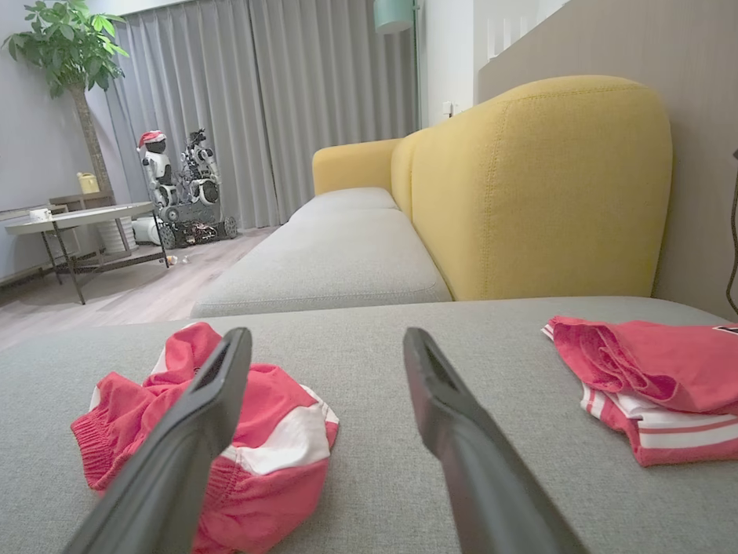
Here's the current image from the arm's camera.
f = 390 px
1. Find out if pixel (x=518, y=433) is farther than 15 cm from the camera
yes
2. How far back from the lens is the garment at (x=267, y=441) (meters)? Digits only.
0.232
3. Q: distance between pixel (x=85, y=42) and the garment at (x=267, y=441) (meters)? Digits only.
3.790
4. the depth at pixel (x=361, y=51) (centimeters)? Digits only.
358.1
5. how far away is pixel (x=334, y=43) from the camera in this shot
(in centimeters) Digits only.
355.7
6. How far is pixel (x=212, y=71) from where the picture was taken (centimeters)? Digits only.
359.0
